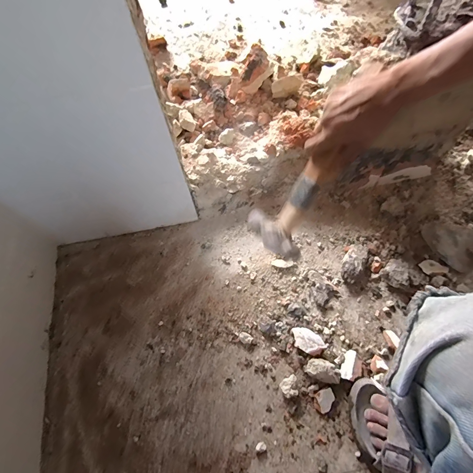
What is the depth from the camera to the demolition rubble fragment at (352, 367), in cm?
53.4
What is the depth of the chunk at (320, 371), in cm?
52.9
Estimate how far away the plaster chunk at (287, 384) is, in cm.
52.7
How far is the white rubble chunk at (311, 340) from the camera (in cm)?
55.6
